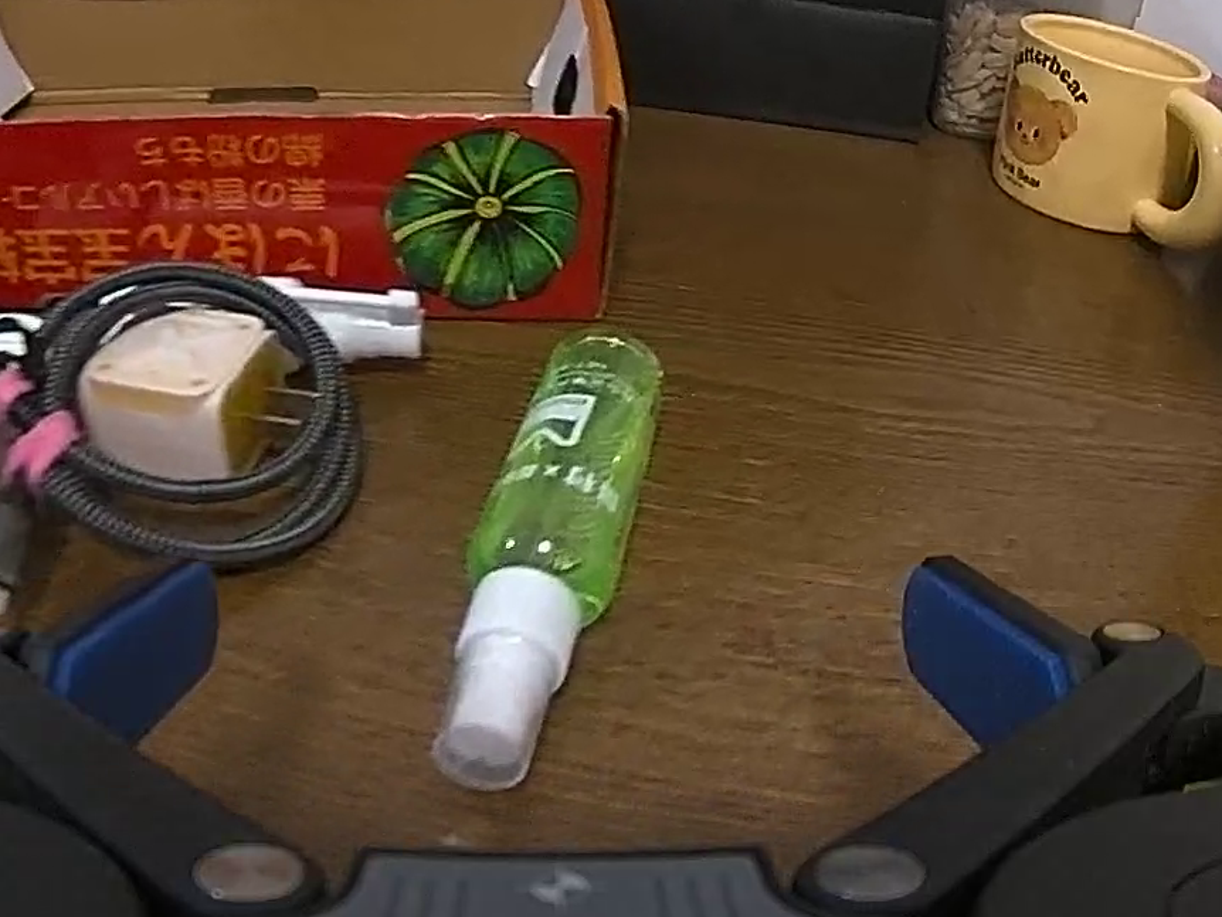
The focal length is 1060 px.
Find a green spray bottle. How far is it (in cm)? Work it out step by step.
Pixel: (557, 516)
Edge pixels: (475, 530), (614, 590)
Apparent size = sqrt((614 - 475)**2 + (590 - 530)**2) = 151 px
True size ~ 3.2 cm
Distance from the camera = focal length * true size / apparent size = 1060 * 3.2 / 151 = 22.5 cm
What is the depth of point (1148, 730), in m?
0.071
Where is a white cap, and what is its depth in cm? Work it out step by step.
Pixel: (526, 618)
Edge pixels: (456, 664), (552, 694)
Apparent size = sqrt((552 - 456)**2 + (694 - 664)**2) = 101 px
True size ~ 1.9 cm
Distance from the camera = focal length * true size / apparent size = 1060 * 1.9 / 101 = 19.9 cm
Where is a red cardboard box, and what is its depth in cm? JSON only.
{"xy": [321, 126], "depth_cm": 30.3}
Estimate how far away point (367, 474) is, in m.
0.271
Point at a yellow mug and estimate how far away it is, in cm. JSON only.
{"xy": [1109, 126], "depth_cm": 40.6}
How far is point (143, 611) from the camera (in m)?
0.108
